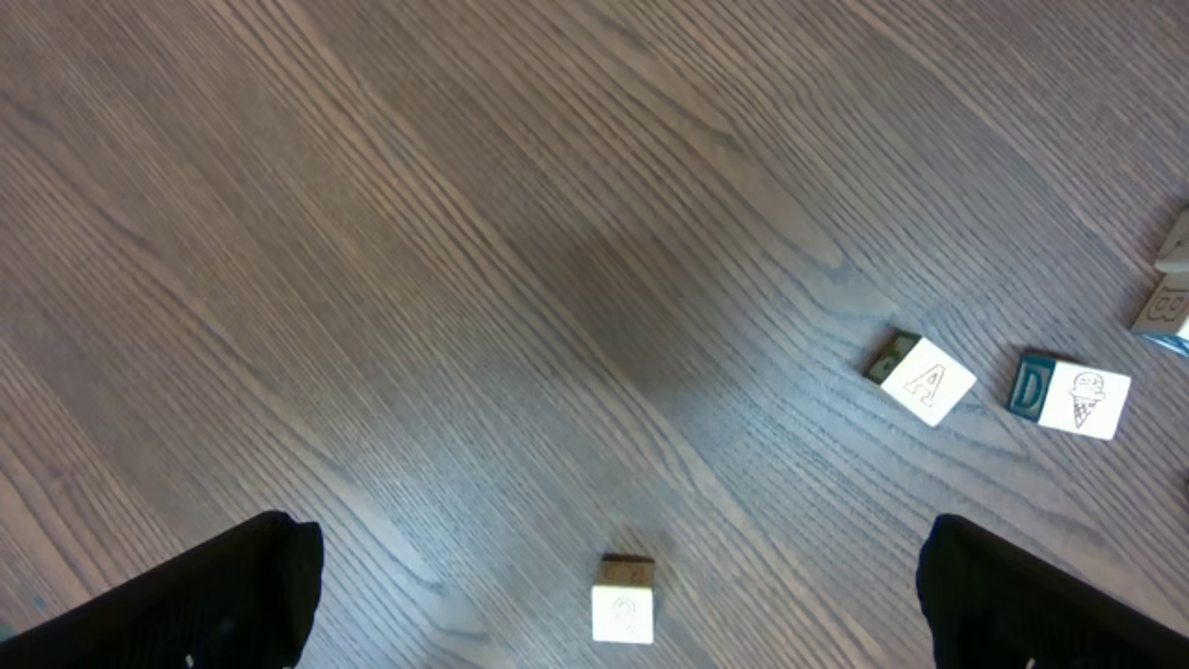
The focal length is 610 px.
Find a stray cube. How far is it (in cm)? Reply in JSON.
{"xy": [918, 374], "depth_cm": 27.1}
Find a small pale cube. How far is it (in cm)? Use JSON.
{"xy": [621, 593], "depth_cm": 30.3}
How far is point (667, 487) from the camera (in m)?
0.325
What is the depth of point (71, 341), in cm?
37.6
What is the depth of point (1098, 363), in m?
0.287
